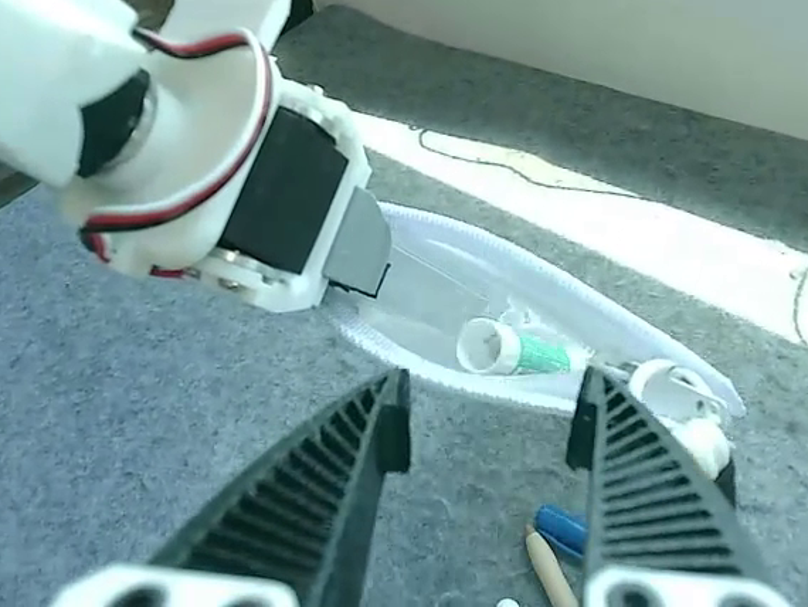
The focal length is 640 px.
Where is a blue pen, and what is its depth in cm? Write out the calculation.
Position in the image: (564, 529)
Edges: (554, 545), (570, 513)
Apparent size = √((570 - 554)² + (545 - 513)²) = 36 px
Physical size ≈ 1.6 cm
Depth = focal length · physical size / apparent size = 640 · 1.6 / 36 = 28.4 cm
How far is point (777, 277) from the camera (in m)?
0.386
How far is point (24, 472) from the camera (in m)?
0.377
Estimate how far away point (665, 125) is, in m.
0.501
